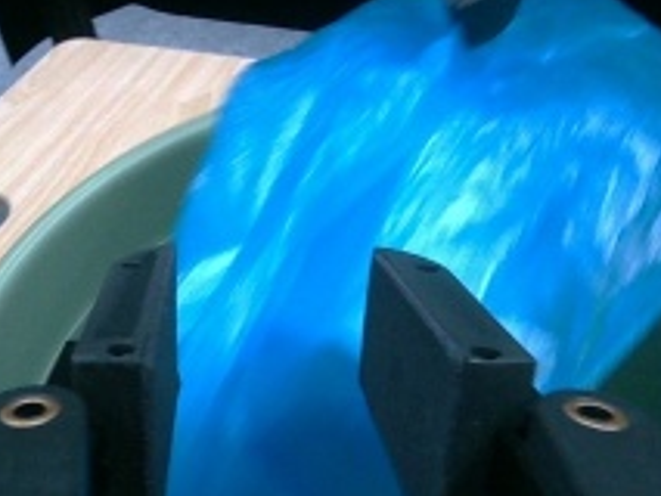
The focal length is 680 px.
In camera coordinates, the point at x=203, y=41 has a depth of 167.8cm.
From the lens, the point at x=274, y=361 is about 14.3cm away.
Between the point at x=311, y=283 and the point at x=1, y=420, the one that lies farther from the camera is the point at x=311, y=283.
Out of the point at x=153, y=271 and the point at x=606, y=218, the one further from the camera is the point at x=606, y=218.
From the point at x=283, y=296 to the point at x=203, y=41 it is 164.5cm.
